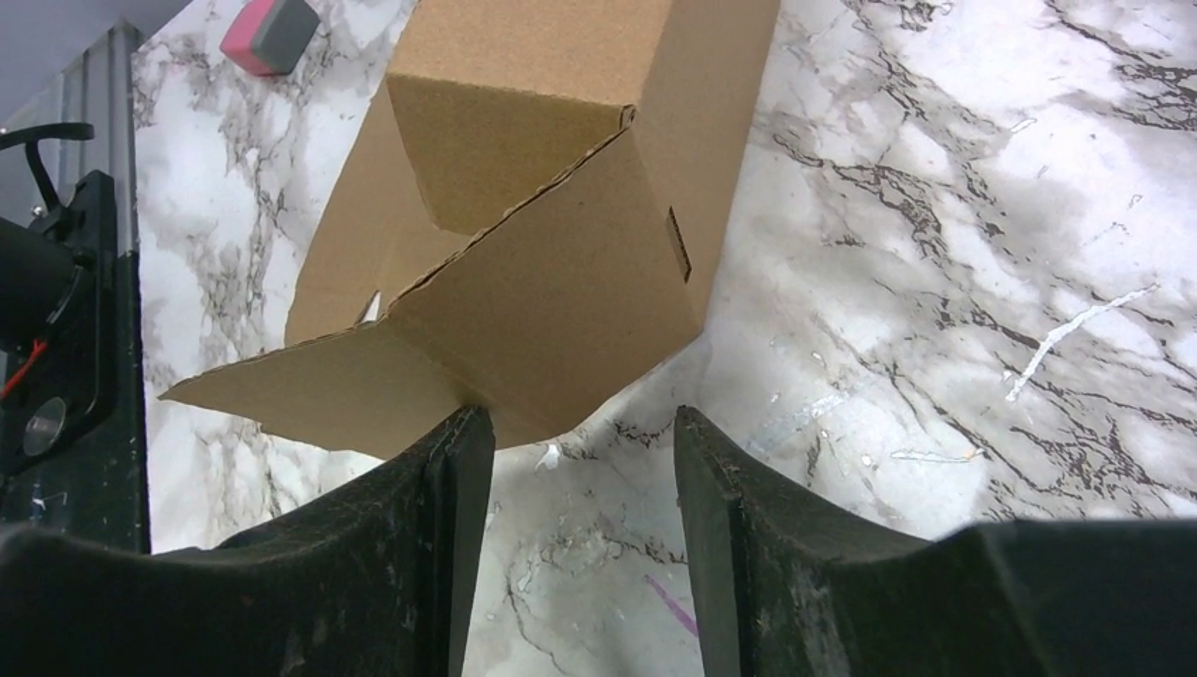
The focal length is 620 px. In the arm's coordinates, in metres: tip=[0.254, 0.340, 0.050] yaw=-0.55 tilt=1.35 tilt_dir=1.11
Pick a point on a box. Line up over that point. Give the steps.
Box: at (551, 268)
Spot straight below the gripper: (633, 458)
Offset right in the picture ≈ 0.014 m (as if seen from straight overhead; perspective puts the point's pixel left of the landing spot)
Offset up in the picture ≈ 0.012 m
Picture right, in the arm's axes = (cos(yaw), sin(yaw)) = (cos(-0.55), sin(-0.55)) = (0.853, -0.523)
Picture up, in the arm's axes = (-sin(yaw), cos(yaw)) = (0.523, 0.853)
Move = offset right × picture right + offset up × picture up = 0.014 × (0.853, -0.523) + 0.012 × (0.523, 0.853) = (0.018, 0.003) m
New position = tip + move = (0.254, 0.340) + (0.018, 0.003) = (0.272, 0.343) m
Length of the move = √(0.018² + 0.003²) = 0.018 m
Lined up already (within 0.02 m)? 0.018 < 0.02, so yes
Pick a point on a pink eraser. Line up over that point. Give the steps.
Pink eraser: at (268, 31)
Spot straight below the gripper: (633, 458)
Offset right in the picture ≈ -0.199 m
Offset up in the picture ≈ 0.258 m
Picture right, in the arm's axes = (cos(yaw), sin(yaw)) = (cos(-0.55), sin(-0.55)) = (0.853, -0.523)
Picture up, in the arm's axes = (-sin(yaw), cos(yaw)) = (0.523, 0.853)
Move = offset right × picture right + offset up × picture up = -0.199 × (0.853, -0.523) + 0.258 × (0.523, 0.853) = (-0.035, 0.324) m
New position = tip + move = (0.254, 0.340) + (-0.035, 0.324) = (0.219, 0.664) m
Length of the move = √((-0.035)² + 0.324²) = 0.326 m
Lined up already (within 0.02 m)? 0.326 ≥ 0.02, so no
